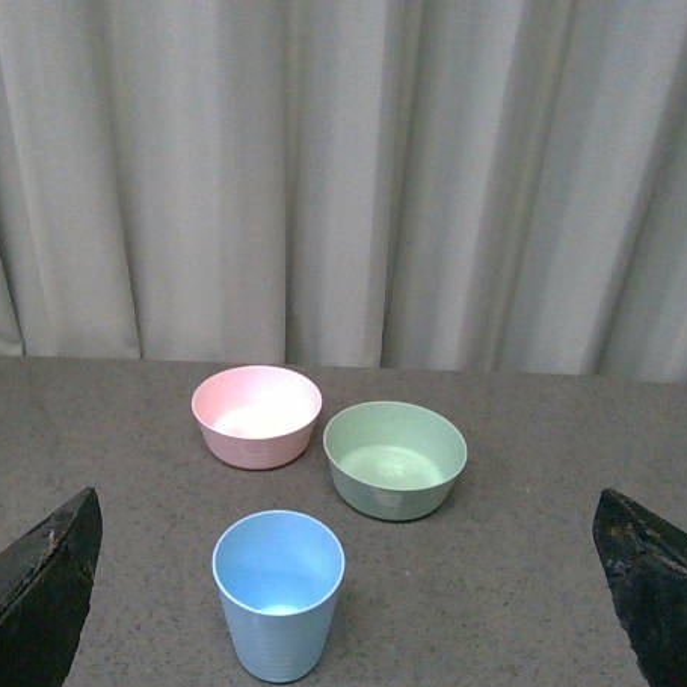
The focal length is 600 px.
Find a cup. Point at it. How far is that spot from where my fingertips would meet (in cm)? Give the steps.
Where the fingertips would meet: pixel (333, 504), depth ≈ 10.0 cm
Cup: pixel (277, 559), depth ≈ 39.4 cm
Forward = object depth - fingertip depth = 39.4 - 10.0 = 29.4 cm
Right of the fingertips ≈ -1.4 cm
Down from the fingertips ≈ 10.2 cm
Total distance = √(forward² + right² + down²) = √(29.4² + (-1.4)² + 10.2²) = 31.2 cm
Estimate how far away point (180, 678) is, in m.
0.369
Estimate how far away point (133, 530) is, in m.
0.476
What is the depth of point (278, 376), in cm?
60.7
